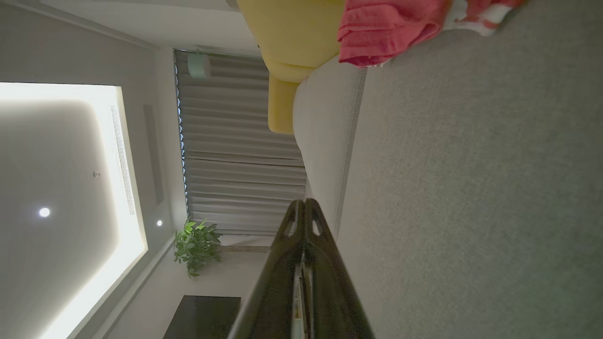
The camera is separated from point (534, 142) by 0.11 meters.
When point (200, 115) and the garment at (391, 23) are compared by camera distance, the farther is point (200, 115).
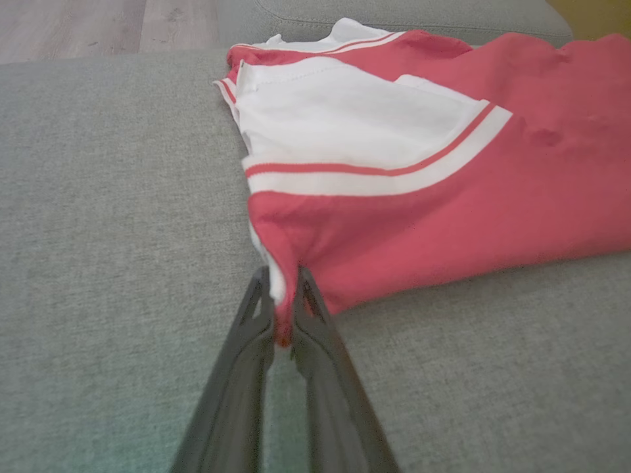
The camera is separated from the cloth at (453, 198) by 0.15 meters.
When point (616, 445) and point (105, 43) are compared by camera distance, the farther is point (105, 43).
